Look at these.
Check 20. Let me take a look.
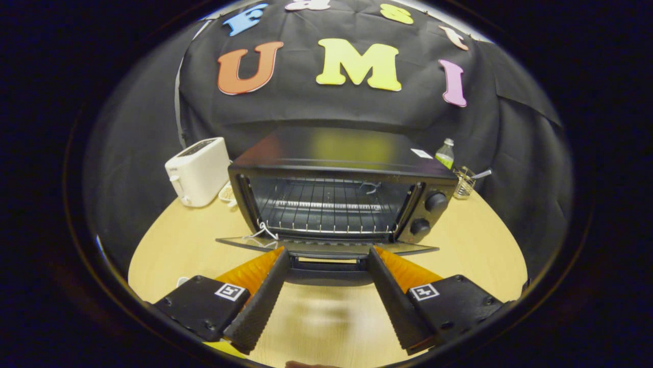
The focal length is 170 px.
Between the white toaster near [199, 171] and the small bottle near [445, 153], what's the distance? 0.661 m.
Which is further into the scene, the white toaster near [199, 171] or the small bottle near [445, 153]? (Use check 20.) The small bottle.
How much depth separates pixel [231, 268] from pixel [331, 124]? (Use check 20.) 0.361 m.
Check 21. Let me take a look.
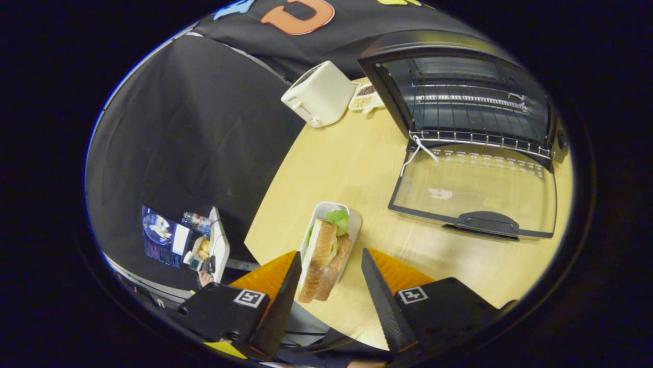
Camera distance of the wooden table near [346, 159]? 0.337 m.
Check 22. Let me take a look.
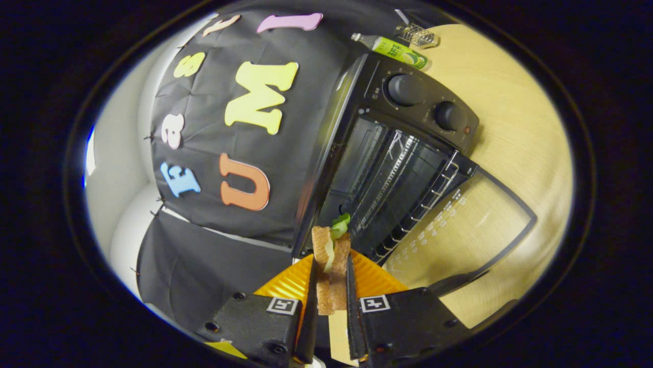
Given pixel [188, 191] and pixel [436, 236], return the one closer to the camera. Pixel [436, 236].
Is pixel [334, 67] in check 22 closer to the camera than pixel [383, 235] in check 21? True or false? False.
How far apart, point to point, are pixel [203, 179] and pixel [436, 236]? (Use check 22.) 1.013 m.
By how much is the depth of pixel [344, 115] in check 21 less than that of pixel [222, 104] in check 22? 0.117 m.
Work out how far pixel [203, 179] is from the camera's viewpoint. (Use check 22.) 0.727 m.
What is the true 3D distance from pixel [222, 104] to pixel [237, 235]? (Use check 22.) 0.865 m.
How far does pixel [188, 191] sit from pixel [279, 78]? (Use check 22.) 0.900 m.
